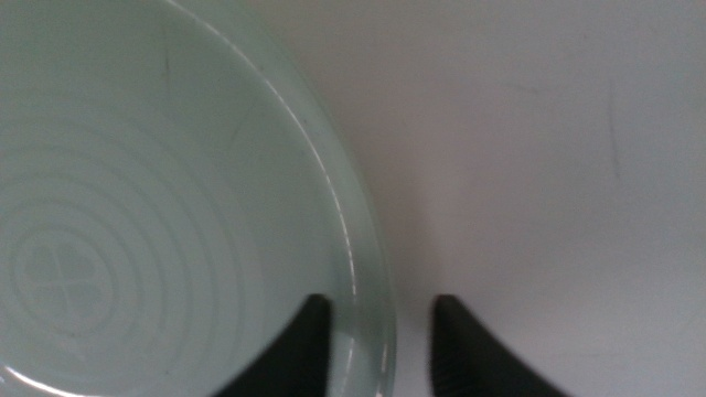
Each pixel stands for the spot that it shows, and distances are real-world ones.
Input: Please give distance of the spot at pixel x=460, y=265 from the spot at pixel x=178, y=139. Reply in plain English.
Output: My estimate is 8.0 cm.
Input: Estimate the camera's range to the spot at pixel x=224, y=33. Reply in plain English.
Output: Approximately 12.3 cm.
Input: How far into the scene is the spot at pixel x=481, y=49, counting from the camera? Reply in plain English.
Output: 11.6 cm from the camera.
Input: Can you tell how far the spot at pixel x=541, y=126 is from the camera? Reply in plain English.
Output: 11.8 cm or so.
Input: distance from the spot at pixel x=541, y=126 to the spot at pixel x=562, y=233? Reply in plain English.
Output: Somewhere around 2.7 cm.
